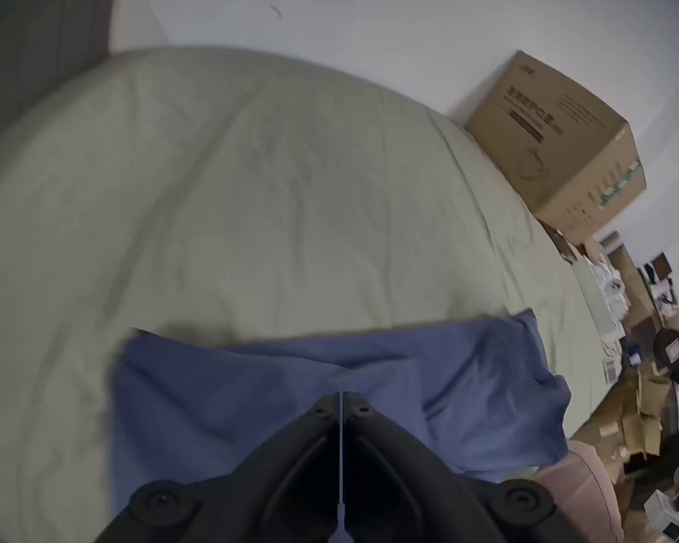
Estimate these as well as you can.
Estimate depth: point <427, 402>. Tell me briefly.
The camera sees point <427, 402> at a depth of 192 millimeters.
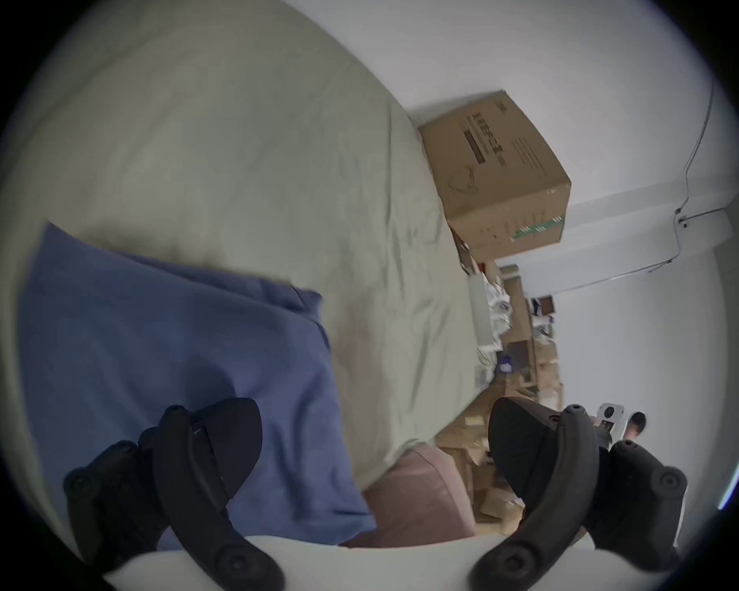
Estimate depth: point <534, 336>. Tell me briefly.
The camera sees point <534, 336> at a depth of 2055 millimeters.
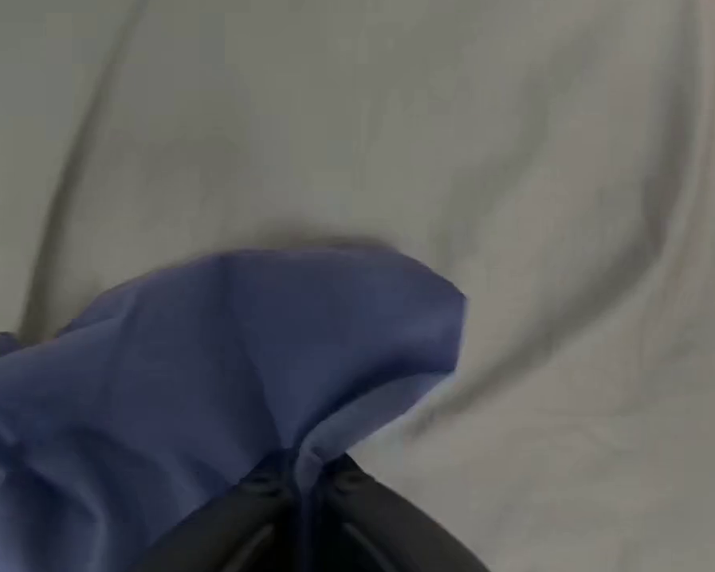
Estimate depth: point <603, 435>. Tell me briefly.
The camera sees point <603, 435> at a depth of 133 millimeters.
